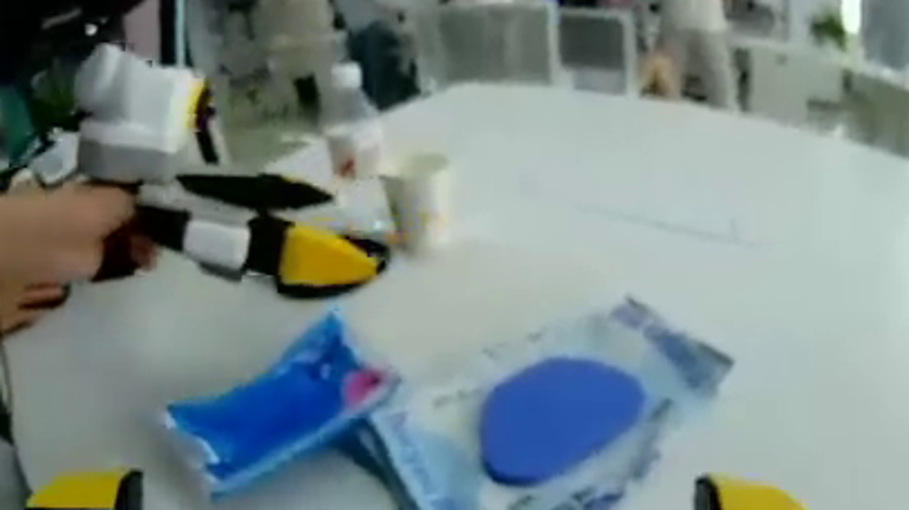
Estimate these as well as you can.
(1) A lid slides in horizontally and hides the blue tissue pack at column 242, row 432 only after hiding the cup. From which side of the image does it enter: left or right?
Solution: right
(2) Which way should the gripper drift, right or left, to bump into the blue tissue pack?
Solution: left
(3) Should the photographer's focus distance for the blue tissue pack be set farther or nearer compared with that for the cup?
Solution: nearer
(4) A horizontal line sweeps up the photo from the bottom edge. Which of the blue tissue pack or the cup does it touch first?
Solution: the blue tissue pack
